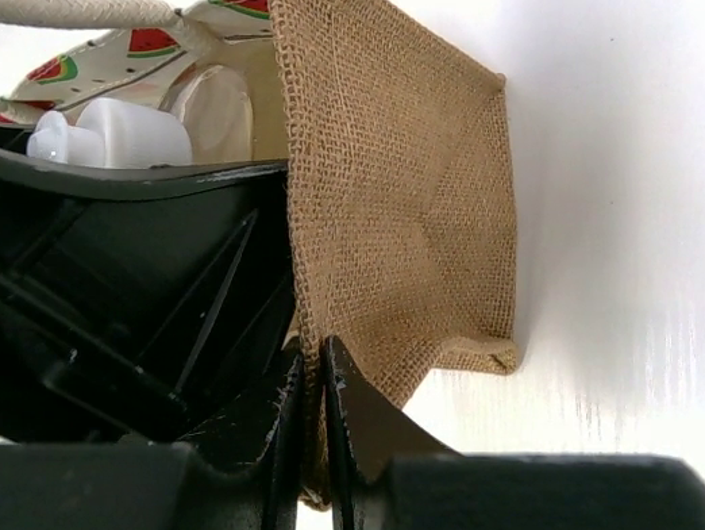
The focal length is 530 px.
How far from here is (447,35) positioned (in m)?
0.27

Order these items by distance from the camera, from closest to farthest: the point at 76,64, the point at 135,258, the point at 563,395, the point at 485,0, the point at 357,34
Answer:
the point at 135,258, the point at 357,34, the point at 76,64, the point at 563,395, the point at 485,0

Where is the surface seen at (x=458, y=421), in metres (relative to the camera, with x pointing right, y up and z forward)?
(0.051, -0.075, 0.256)

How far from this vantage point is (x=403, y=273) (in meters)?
0.17

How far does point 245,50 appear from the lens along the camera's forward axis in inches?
6.25

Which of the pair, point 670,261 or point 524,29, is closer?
point 670,261

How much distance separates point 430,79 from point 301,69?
74mm

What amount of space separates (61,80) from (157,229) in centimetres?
10.9

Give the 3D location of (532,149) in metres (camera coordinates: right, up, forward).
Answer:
(0.080, 0.052, 0.241)

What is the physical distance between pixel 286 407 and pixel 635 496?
0.07 meters

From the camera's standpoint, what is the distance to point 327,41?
0.441ft

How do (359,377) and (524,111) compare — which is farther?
(524,111)

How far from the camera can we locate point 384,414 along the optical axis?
91mm

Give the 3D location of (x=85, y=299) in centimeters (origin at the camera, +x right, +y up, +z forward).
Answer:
(-5.0, -0.6, 9.7)

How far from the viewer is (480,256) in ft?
0.70

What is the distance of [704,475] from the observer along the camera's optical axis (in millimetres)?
198

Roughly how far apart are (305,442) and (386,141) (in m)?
0.09

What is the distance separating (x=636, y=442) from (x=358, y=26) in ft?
0.61

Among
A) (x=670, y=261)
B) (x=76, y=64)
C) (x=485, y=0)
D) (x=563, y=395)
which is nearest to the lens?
(x=76, y=64)

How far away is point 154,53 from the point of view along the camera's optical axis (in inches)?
6.19

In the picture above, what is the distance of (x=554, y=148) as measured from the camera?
23.6 centimetres

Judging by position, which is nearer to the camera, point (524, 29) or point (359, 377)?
point (359, 377)

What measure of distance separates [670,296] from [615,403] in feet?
0.16
